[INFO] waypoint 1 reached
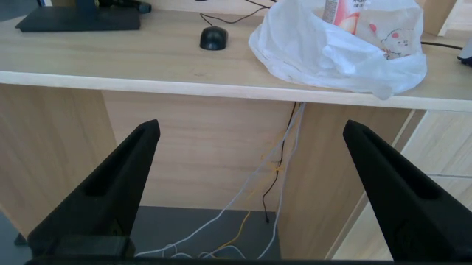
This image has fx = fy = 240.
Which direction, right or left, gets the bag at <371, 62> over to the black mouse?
left
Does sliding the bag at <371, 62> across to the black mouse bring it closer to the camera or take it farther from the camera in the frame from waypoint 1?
farther
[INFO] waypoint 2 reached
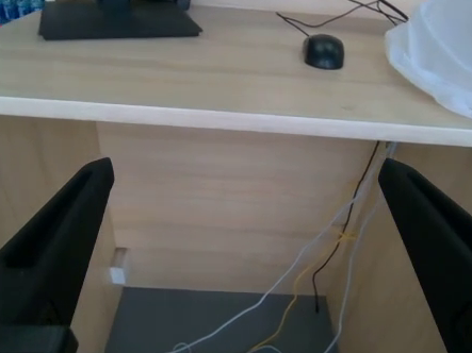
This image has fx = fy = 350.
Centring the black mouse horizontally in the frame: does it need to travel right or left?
left
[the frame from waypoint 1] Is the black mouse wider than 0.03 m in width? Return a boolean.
True
